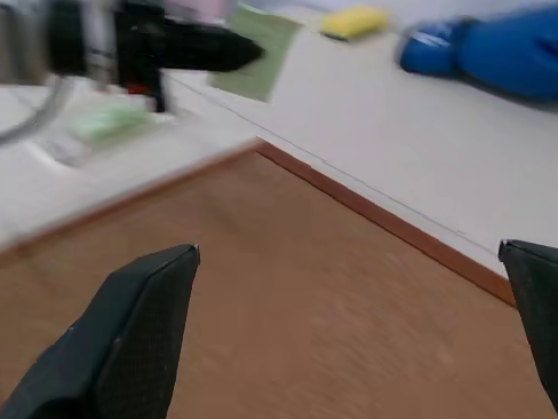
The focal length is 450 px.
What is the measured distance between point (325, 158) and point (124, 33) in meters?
0.237

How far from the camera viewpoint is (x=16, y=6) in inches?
10.31

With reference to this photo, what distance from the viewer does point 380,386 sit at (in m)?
0.247

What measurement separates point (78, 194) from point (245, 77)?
18.9cm

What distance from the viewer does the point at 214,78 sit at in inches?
12.92

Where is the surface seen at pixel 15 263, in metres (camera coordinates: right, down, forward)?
(-0.194, 0.040, 0.340)

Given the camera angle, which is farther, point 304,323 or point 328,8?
point 328,8

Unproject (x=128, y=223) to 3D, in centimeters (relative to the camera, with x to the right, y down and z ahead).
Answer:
(-12.3, 1.2, 37.7)

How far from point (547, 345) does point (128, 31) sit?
0.278m

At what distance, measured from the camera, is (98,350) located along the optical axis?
62 millimetres

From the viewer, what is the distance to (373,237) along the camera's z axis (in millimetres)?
354

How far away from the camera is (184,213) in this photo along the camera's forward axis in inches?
15.22

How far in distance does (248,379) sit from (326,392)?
0.145 feet

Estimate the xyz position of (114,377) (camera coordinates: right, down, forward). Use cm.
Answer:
(-2.2, 2.3, 6.1)

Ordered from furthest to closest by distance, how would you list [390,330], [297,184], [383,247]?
1. [297,184]
2. [383,247]
3. [390,330]

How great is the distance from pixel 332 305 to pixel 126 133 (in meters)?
0.326

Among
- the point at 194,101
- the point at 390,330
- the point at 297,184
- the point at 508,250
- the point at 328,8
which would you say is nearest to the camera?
the point at 508,250

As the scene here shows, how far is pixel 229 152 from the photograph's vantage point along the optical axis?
464 millimetres

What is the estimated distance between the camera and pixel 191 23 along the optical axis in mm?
296

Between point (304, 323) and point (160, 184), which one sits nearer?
point (304, 323)

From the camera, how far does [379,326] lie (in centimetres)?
28.1

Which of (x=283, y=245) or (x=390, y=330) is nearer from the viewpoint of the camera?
(x=390, y=330)

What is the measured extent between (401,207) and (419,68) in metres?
0.324
